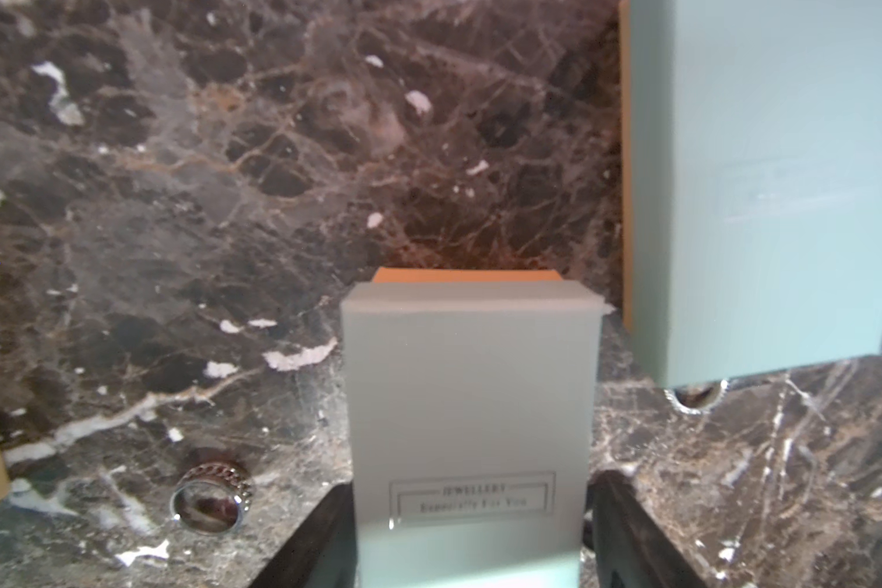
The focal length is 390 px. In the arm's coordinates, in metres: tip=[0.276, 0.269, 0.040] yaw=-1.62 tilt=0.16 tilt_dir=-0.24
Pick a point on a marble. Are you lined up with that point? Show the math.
Marble: pixel (235, 111)
Going straight down, the gripper lands at: (478, 499)
Error right in the image ~ -0.057 m
Error up in the image ~ 0.083 m
Image right, in the arm's axes = (cos(yaw), sin(yaw)) = (cos(-1.62), sin(-1.62)) = (-0.049, -0.999)
Image up, in the arm's axes = (-sin(yaw), cos(yaw)) = (0.999, -0.049)
Move = error right * image right + error up * image up = -0.057 * (-0.049, -0.999) + 0.083 * (0.999, -0.049) = (0.086, 0.053) m
Target = tip + move = (0.276, 0.269) + (0.086, 0.053) = (0.362, 0.322) m
Distance to move = sqrt(0.086**2 + 0.053**2) = 0.101 m
Lined up (within 0.02 m)? 0.101 >= 0.02, so no
